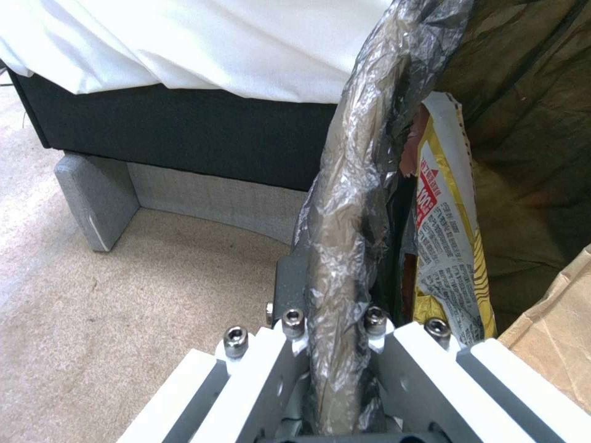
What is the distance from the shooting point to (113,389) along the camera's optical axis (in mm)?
454

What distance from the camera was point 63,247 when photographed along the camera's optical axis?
0.599m

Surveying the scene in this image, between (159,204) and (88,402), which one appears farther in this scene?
(159,204)

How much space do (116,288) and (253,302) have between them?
25.6 centimetres

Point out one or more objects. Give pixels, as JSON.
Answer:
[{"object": "yellow printed wrapper", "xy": [446, 234]}, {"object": "trash bin", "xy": [351, 203]}]

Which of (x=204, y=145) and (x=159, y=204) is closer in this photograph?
(x=204, y=145)

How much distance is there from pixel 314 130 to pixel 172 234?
1.240 feet

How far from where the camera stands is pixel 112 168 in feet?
1.958

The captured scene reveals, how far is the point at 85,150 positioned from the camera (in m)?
0.538

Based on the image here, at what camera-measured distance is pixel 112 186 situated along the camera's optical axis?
0.597 meters

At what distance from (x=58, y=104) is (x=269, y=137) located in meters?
0.375

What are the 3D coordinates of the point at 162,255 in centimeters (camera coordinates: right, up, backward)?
(-26.7, -4.7, -59.9)

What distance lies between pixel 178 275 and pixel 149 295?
0.183 ft

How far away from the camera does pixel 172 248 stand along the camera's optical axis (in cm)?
61.2

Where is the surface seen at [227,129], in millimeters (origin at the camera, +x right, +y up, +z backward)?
(-101, 106, -447)

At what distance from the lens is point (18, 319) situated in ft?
1.656

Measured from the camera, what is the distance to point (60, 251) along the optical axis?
59.2cm
